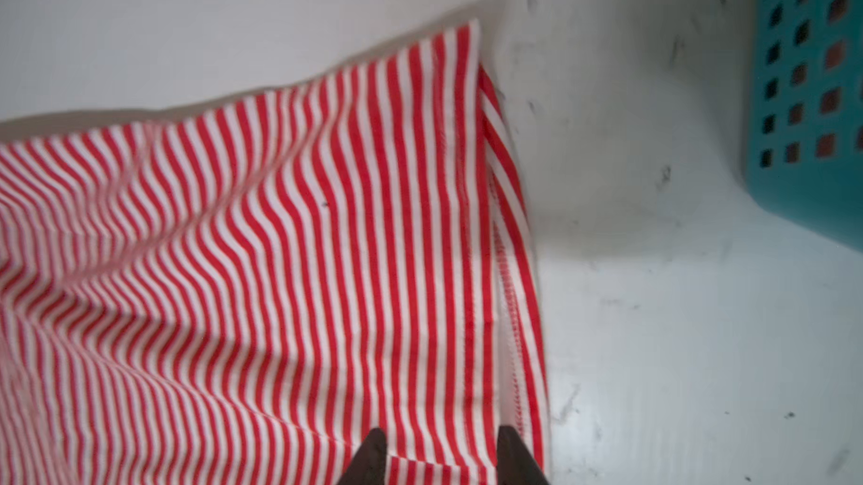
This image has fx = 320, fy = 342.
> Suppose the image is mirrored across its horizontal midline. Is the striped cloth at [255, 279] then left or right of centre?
Left
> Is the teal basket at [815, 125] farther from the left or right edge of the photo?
Left
